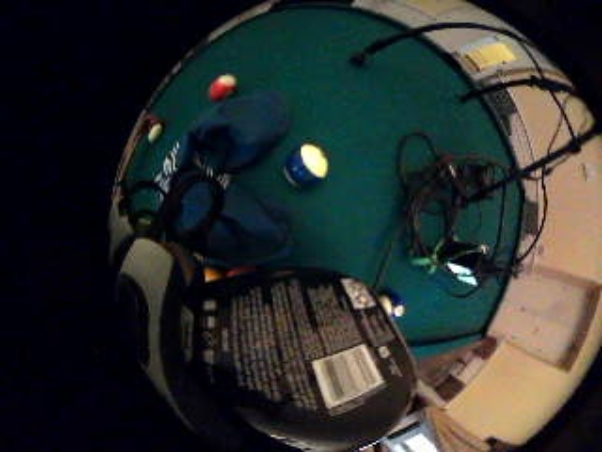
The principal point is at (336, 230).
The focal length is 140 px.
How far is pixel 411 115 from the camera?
0.256 meters

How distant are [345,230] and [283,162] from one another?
0.495 feet

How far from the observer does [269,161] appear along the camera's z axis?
0.652 feet

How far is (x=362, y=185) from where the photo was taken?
0.789ft

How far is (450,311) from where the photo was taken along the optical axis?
0.335 metres

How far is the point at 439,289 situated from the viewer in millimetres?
307

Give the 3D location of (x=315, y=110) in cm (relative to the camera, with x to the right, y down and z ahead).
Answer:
(-4.0, -22.2, 20.8)

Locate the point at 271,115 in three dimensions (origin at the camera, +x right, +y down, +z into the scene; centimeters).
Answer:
(-10.5, -18.7, 17.4)

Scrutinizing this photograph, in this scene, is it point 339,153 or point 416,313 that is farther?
point 416,313

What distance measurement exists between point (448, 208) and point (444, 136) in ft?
0.697

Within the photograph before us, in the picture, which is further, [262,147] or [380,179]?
[380,179]

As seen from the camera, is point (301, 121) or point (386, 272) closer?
point (301, 121)

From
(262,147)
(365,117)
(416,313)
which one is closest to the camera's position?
(262,147)

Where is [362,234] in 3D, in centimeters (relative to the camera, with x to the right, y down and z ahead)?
(4.4, 0.6, 24.7)

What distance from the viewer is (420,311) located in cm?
30.2

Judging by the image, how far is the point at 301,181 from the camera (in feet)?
0.615

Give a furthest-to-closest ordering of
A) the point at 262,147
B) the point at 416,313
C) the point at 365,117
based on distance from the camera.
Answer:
the point at 416,313 > the point at 365,117 > the point at 262,147

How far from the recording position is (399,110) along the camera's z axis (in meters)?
0.249

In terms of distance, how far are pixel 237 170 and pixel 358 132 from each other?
0.219m

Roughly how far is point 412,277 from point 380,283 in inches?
3.19

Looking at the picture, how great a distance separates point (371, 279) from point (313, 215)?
16.0 cm

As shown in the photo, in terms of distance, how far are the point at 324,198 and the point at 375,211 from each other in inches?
3.67

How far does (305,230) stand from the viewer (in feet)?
0.736
